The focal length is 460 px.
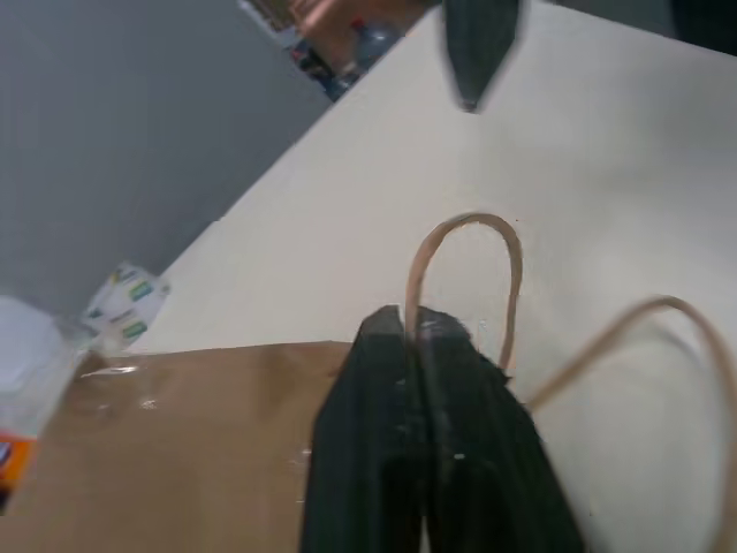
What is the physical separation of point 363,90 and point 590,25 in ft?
0.893

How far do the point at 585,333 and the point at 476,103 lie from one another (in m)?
0.082

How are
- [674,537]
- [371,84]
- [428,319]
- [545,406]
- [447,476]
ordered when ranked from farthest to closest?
[371,84] → [545,406] → [674,537] → [428,319] → [447,476]

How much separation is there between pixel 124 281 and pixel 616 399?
53.6 cm

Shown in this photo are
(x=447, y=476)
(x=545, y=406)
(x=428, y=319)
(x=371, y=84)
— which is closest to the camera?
(x=447, y=476)

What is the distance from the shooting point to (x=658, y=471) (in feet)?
0.378

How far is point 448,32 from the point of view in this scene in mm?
125

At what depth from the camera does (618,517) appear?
115 millimetres

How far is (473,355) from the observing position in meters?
0.076

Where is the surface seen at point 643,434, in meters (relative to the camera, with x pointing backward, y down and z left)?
(-0.122, 0.043, -0.075)

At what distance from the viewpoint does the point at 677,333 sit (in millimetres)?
130

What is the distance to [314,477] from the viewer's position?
0.061 metres

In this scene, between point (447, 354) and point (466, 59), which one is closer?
point (447, 354)

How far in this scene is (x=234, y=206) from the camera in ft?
1.908

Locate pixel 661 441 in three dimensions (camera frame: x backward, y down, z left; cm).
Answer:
(-11.8, 4.3, -7.7)

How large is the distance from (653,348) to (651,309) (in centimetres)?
1.3

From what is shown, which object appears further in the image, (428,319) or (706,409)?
(706,409)

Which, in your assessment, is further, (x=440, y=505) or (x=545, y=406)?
(x=545, y=406)

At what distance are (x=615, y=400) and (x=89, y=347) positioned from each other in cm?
66.0

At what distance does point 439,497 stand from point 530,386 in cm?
10.0

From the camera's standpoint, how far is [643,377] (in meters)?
0.130

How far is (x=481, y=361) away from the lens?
0.247 feet

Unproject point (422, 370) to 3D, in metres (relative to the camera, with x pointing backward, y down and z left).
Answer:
(-0.073, 0.015, -0.008)
